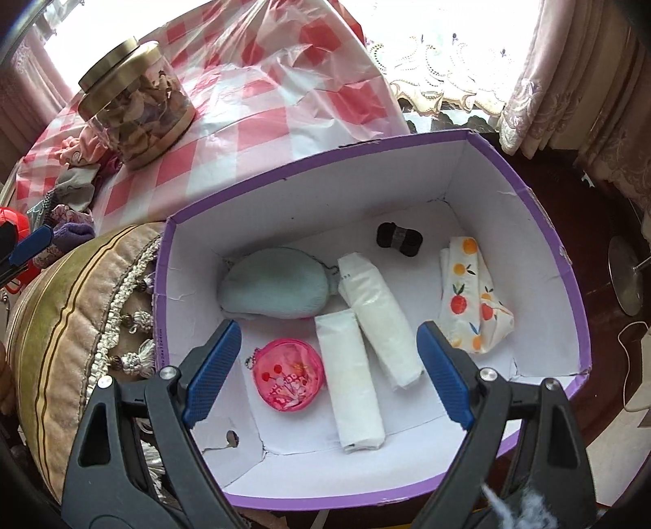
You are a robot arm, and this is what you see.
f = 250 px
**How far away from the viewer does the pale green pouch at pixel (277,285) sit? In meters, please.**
0.234 meters

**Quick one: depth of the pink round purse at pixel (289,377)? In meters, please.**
0.212 meters

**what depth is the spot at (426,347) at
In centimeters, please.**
9.6 centimeters

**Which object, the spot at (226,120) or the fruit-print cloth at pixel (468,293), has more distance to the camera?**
The spot at (226,120)

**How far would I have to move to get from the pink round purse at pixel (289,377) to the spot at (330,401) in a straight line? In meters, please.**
0.050 meters

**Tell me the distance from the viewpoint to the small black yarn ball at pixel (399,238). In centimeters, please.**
24.9 centimeters

